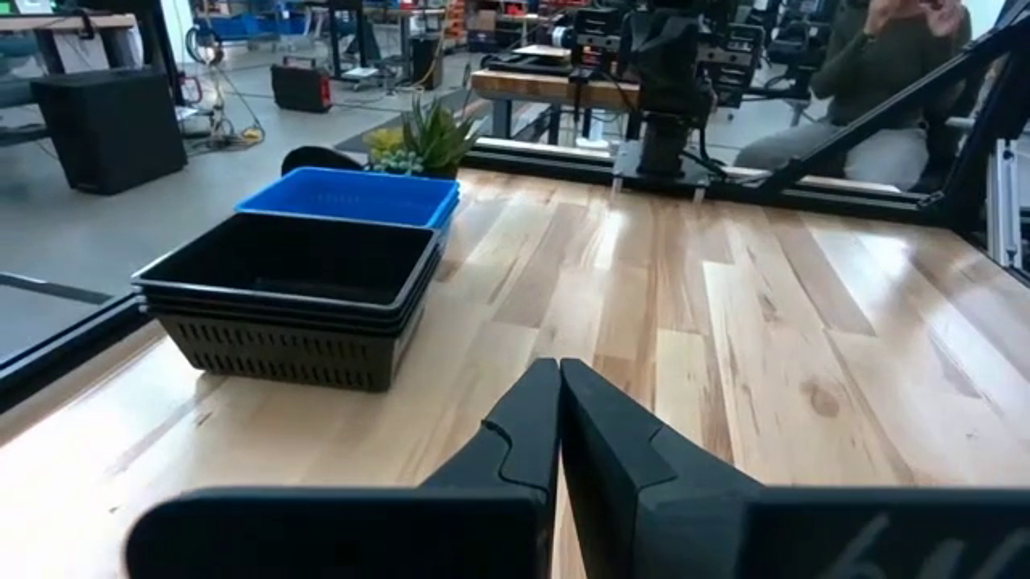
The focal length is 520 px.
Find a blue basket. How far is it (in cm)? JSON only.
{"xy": [319, 193], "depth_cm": 48.6}
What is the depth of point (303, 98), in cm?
456.9
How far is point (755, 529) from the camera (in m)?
0.038
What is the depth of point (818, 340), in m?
0.415
